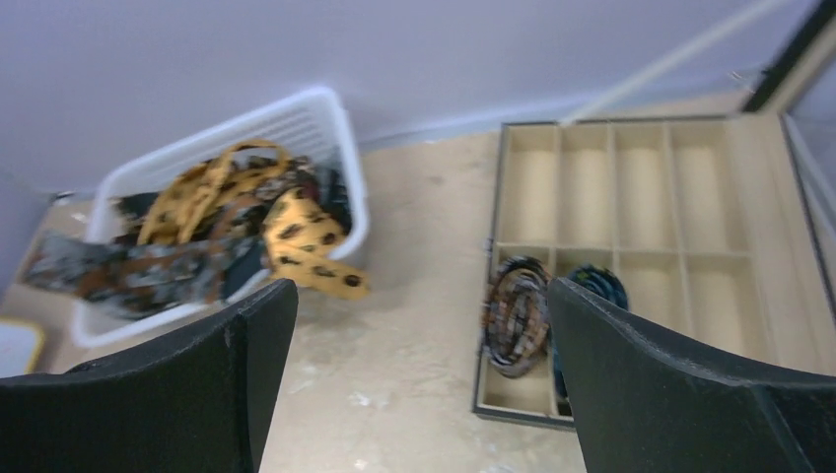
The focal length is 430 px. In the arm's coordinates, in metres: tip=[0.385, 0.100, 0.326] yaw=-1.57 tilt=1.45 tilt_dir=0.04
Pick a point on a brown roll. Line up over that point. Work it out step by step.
Brown roll: at (518, 315)
Spot straight below the gripper: (502, 415)
Error right in the picture ≈ 0.022 m
Error up in the picture ≈ 0.086 m
Picture right, in the arm's axes = (cos(yaw), sin(yaw)) = (cos(-1.57), sin(-1.57)) = (0.001, -1.000)
Picture up, in the arm's axes = (-sin(yaw), cos(yaw)) = (1.000, 0.001)
Move = error right · picture right + error up · picture up = 0.022 · (0.001, -1.000) + 0.086 · (1.000, 0.001) = (0.086, -0.022) m
Target = tip + move = (0.385, 0.100) + (0.086, -0.022) = (0.471, 0.078) m
Length of the move = √(0.086² + (-0.022)²) = 0.089 m
Lined up to begin with (within 0.02 m)? 0.089 ≥ 0.02, so no
